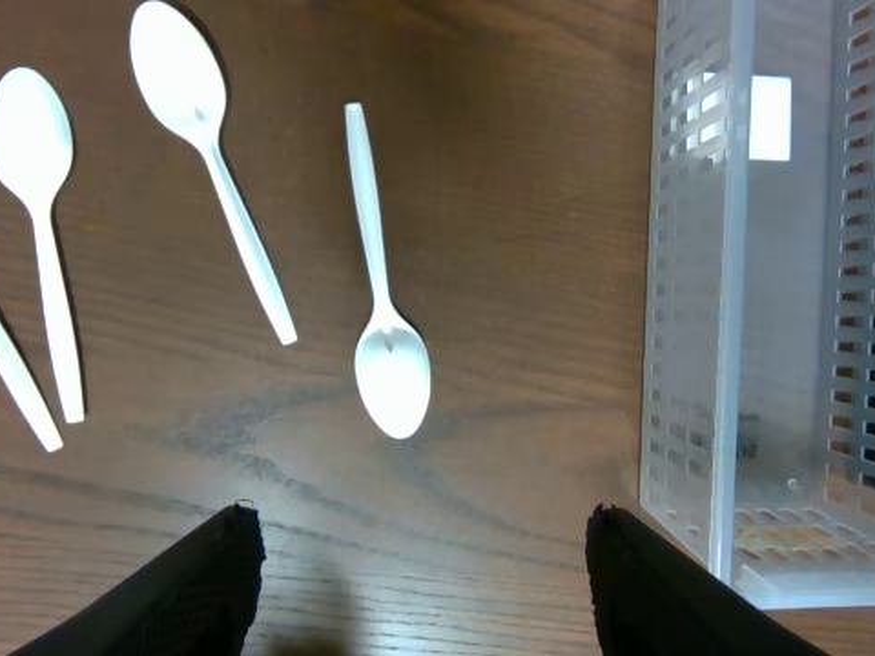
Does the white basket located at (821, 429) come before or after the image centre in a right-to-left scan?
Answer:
Before.
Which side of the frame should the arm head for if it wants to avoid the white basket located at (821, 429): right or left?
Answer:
Left.
